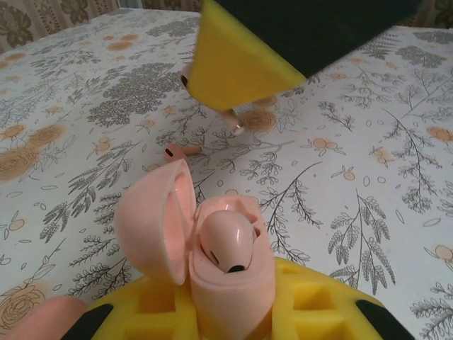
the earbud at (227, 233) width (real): 1.3 centimetres.
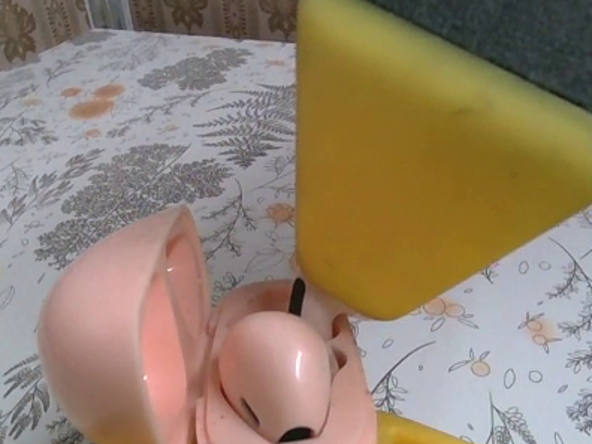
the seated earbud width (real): 1.3 centimetres.
